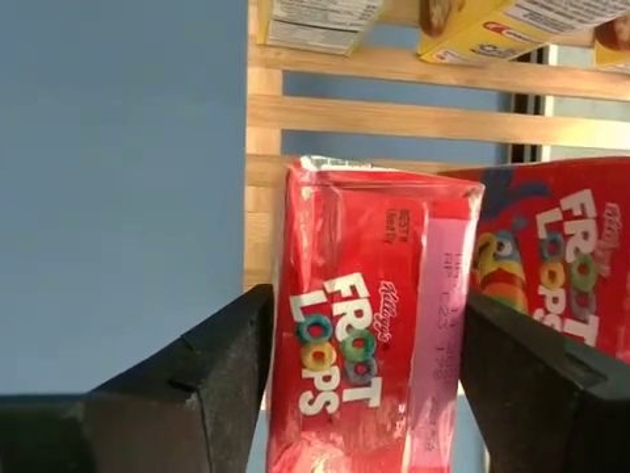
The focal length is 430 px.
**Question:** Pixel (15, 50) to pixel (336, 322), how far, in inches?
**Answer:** 14.7 in

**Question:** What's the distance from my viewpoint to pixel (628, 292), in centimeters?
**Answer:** 10.4 cm

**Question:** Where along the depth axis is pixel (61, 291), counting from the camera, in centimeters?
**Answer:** 35.1 cm

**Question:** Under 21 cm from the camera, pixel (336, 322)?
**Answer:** yes

